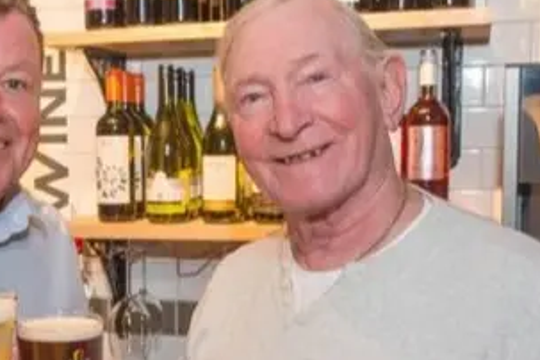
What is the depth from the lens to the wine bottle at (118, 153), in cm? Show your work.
Opposite edges: (112, 66), (116, 221)
Real size across the line of sight ≈ 36.5 cm
Size in the image = sqrt((116 - 112)^2 + (221 - 66)^2) = 155 px
Focal length ≈ 1030 px
Depth = focal length * real size / size in the image = 1030 * 36.5 / 155 = 242.5 cm
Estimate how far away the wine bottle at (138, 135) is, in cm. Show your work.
Opposite edges: (130, 69), (143, 217)
Real size across the line of sight ≈ 35.4 cm
Size in the image = sqrt((143 - 130)^2 + (217 - 69)^2) = 149 px
Depth = focal length * real size / size in the image = 1030 * 35.4 / 149 = 244.7 cm
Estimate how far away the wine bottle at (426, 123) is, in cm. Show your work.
Opposite edges: (427, 48), (427, 191)
Real size across the line of sight ≈ 29.7 cm
Size in the image = 191 - 48 = 143 px
Depth = focal length * real size / size in the image = 1030 * 29.7 / 143 = 213.9 cm
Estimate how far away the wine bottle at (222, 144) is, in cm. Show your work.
Opposite edges: (217, 65), (216, 222)
Real size across the line of sight ≈ 35.7 cm
Size in the image = sqrt((217 - 216)^2 + (222 - 65)^2) = 157 px
Depth = focal length * real size / size in the image = 1030 * 35.7 / 157 = 234.2 cm
